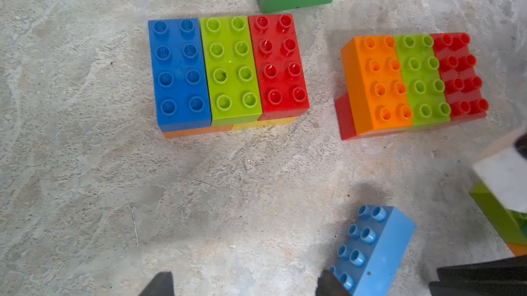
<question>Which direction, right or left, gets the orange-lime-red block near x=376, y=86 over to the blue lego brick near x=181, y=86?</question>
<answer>Left</answer>
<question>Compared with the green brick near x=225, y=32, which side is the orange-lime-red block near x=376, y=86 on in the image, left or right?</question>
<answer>Right</answer>
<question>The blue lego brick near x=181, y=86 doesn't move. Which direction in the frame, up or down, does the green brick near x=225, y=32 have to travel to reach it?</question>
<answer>Down</answer>
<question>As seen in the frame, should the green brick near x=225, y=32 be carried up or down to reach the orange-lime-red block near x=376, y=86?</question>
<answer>Down</answer>
